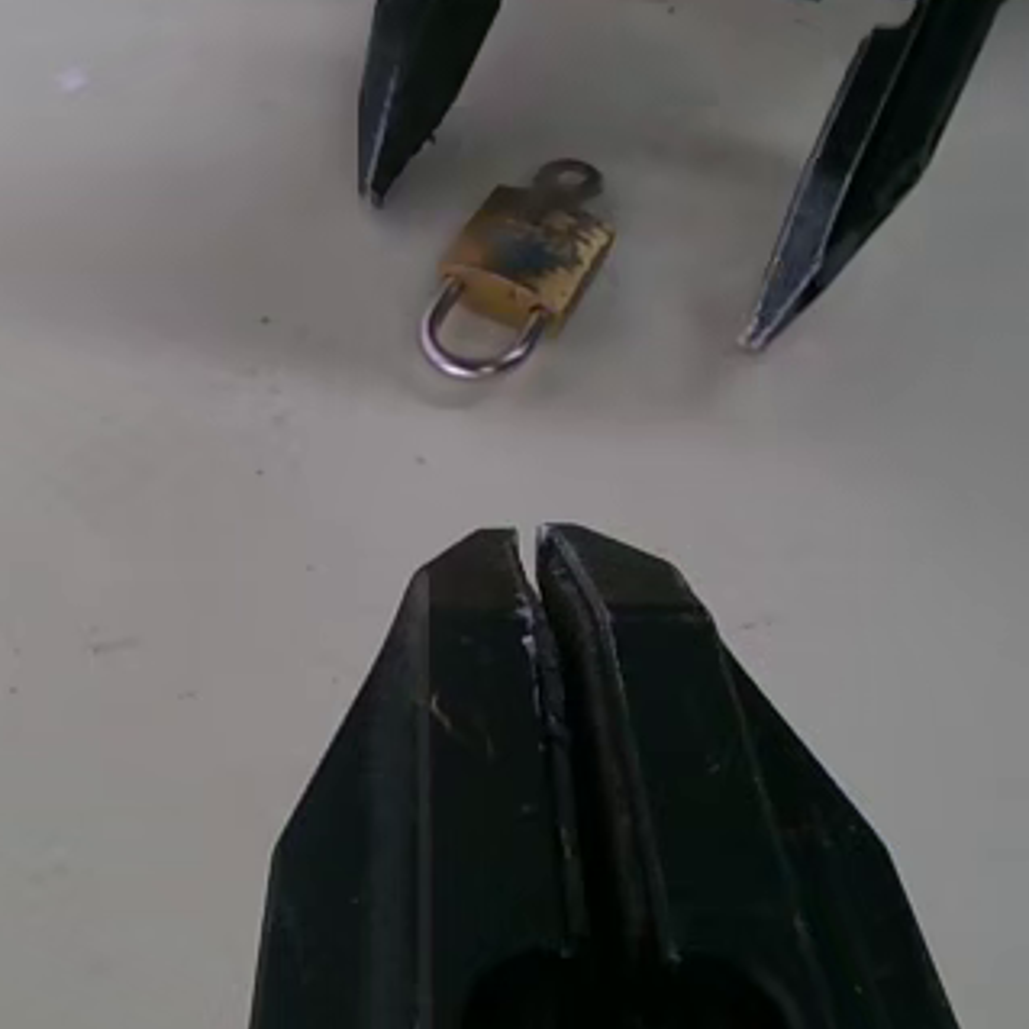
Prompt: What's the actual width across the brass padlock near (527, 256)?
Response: approximately 0.024 m

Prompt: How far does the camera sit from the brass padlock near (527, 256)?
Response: approximately 0.222 m

